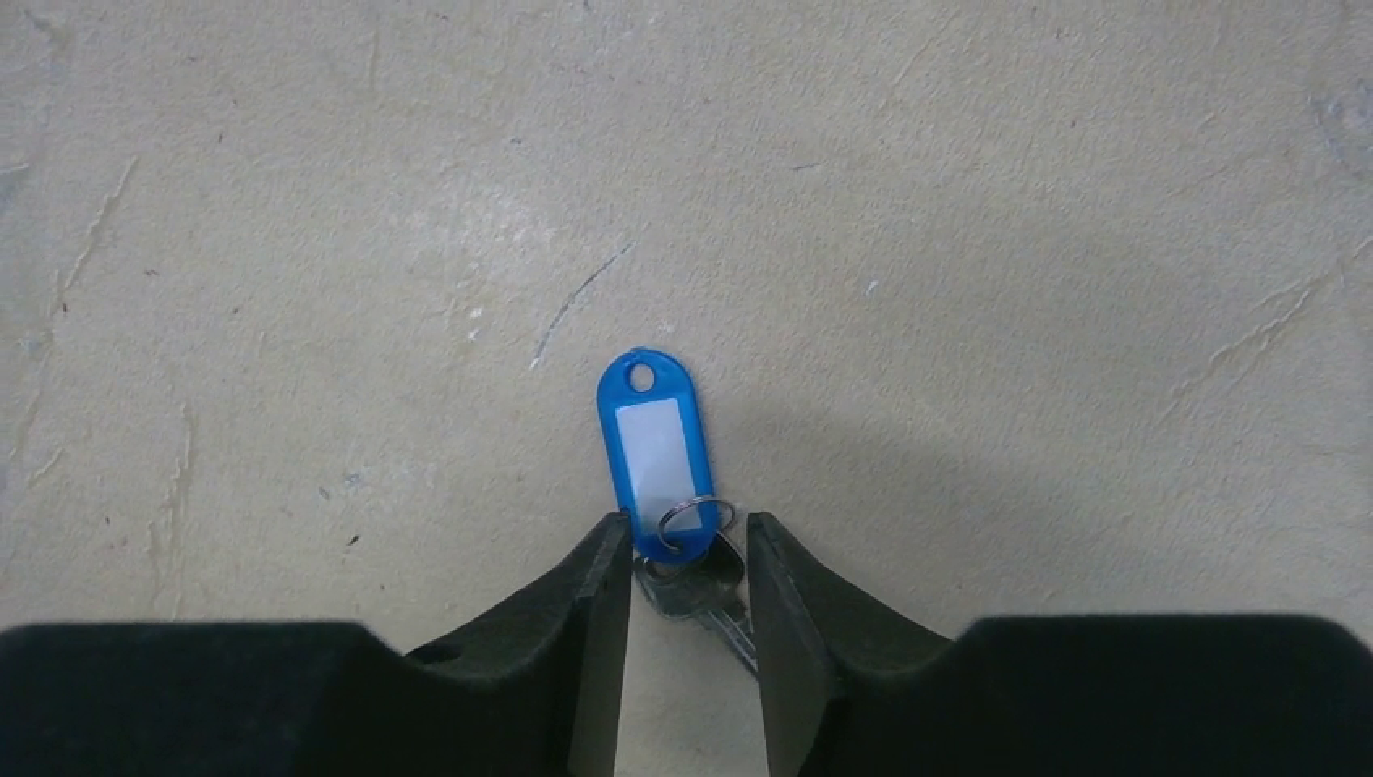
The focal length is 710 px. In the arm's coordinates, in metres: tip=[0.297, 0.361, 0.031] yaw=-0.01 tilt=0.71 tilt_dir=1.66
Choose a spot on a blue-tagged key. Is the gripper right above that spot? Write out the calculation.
Blue-tagged key: pixel (645, 392)
Where the gripper would land: (694, 512)
Error right in the image ≈ -0.010 m
Error up in the image ≈ 0.026 m
Image right, in the arm's axes = (cos(yaw), sin(yaw)) = (cos(-0.01), sin(-0.01)) = (1.000, -0.010)
Image up, in the arm's axes = (-sin(yaw), cos(yaw)) = (0.010, 1.000)
Move = error right * image right + error up * image up = -0.010 * (1.000, -0.010) + 0.026 * (0.010, 1.000) = (-0.010, 0.026) m
Goal = tip + move = (0.297, 0.361) + (-0.010, 0.026) = (0.287, 0.387) m
Length of the move = sqrt((-0.010)^2 + 0.026^2) = 0.028 m
Lined up (within 0.02 m)? 0.028 >= 0.02, so no
